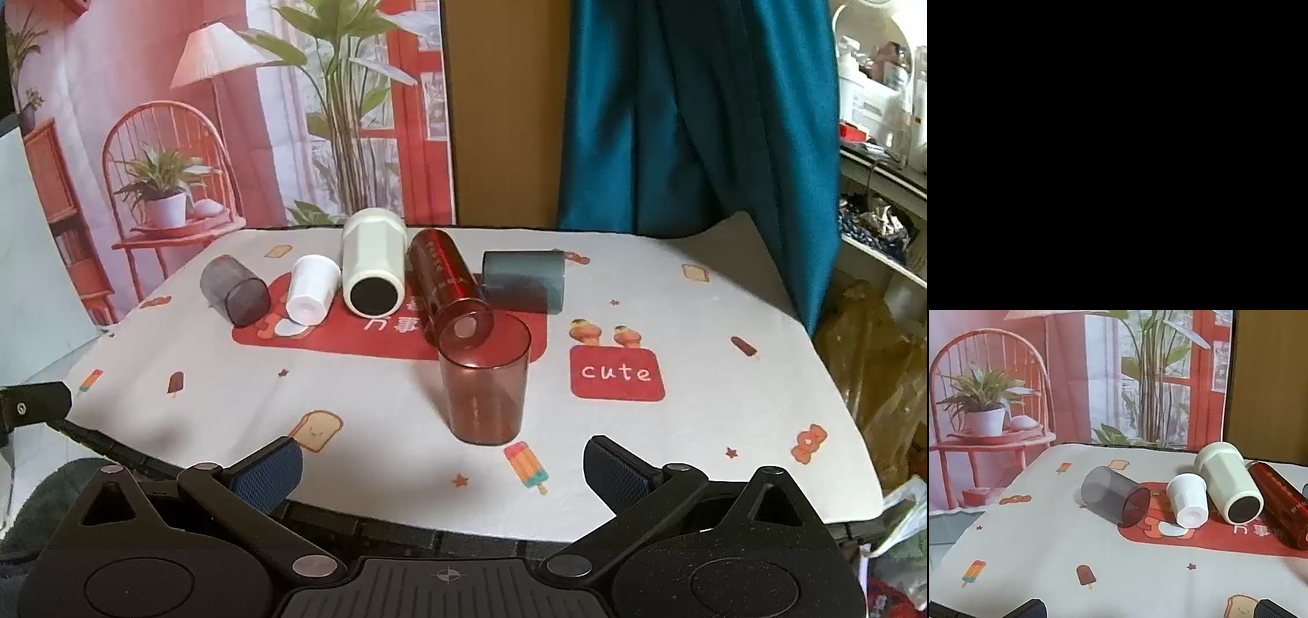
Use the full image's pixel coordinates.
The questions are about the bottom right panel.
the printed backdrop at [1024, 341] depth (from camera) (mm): 812
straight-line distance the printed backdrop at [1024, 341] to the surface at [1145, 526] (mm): 623
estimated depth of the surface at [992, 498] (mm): 1044
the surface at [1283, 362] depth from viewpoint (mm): 678
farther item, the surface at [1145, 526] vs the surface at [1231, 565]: surface at [1145, 526]
